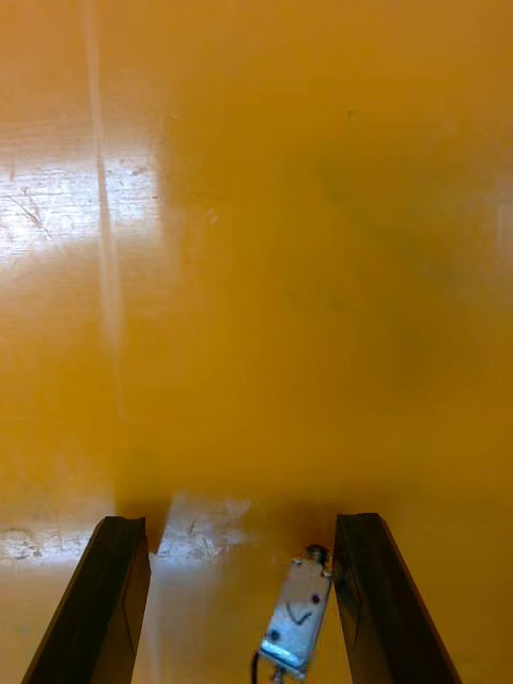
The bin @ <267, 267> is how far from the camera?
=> 93 mm
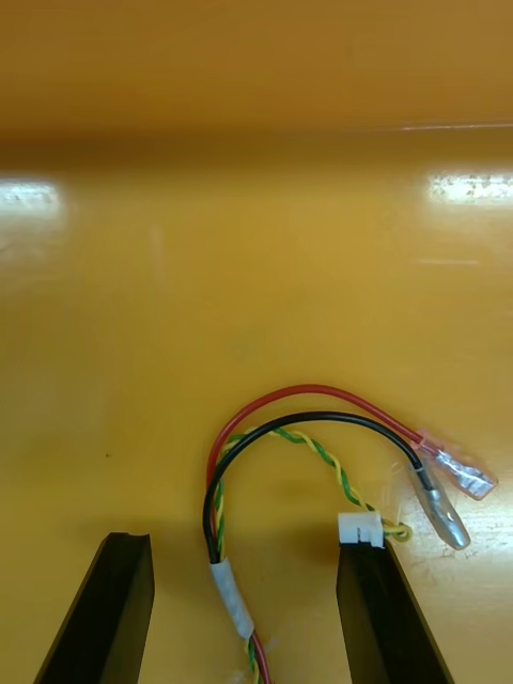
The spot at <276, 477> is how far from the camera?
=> 101 mm
